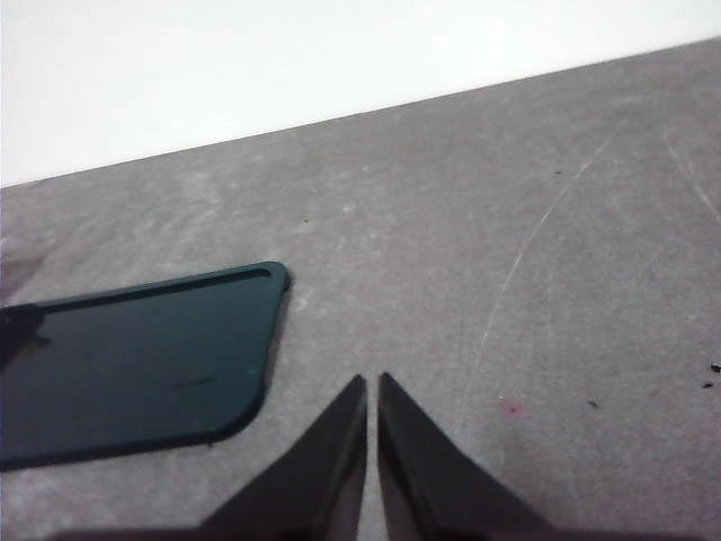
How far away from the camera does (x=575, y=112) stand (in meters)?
0.53

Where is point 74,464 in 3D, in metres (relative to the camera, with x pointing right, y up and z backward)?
(-0.161, -0.107, -0.279)

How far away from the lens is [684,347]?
257 mm

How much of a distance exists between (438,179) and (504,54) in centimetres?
26.7

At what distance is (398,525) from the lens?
0.314ft

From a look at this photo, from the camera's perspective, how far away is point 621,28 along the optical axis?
0.62 m

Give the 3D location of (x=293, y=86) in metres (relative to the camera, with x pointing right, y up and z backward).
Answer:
(-0.099, 0.238, -0.661)

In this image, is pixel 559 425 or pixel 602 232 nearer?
pixel 559 425

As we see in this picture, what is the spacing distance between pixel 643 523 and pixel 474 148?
386 millimetres

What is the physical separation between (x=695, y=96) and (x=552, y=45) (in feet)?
0.63

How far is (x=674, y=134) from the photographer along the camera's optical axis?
44.5cm

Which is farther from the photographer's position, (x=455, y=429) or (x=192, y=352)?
(x=192, y=352)

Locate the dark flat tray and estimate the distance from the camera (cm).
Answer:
(134, 360), 34.0 cm

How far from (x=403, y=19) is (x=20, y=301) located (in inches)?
19.97

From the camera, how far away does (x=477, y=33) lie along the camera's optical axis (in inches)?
24.54

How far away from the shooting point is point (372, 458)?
243mm

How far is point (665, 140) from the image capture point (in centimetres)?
44.1

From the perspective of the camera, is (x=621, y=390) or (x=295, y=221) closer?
(x=621, y=390)
